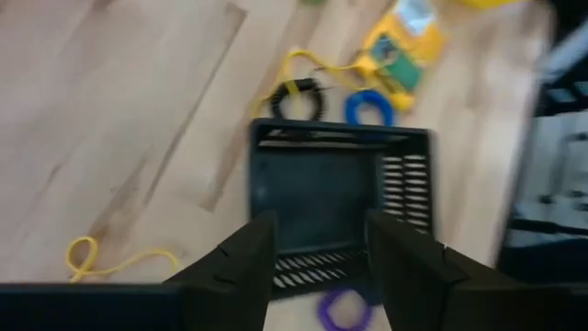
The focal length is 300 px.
<question>Can you tell how far point column 265, row 305 is from the camera, in cm?</question>
<answer>8.6</answer>
<question>Can you tell how far point column 535, row 193 is from the camera, in cm?</question>
<answer>174.3</answer>
<question>Can you tell how far point column 319, row 19 is from the camera, in cm?</question>
<answer>26.5</answer>
<question>Can you tell how far point column 265, row 146 is from the camera, in cm?</question>
<answer>23.4</answer>
<question>Can you tell how far point column 217, row 215 is from the camera, in cm?</question>
<answer>22.2</answer>
<question>Can you tell how far point column 339, row 37 is from the camera, in cm?</question>
<answer>27.3</answer>
<question>So how far away from us is point column 198, row 101 in this picture, in cm?</question>
<answer>22.0</answer>
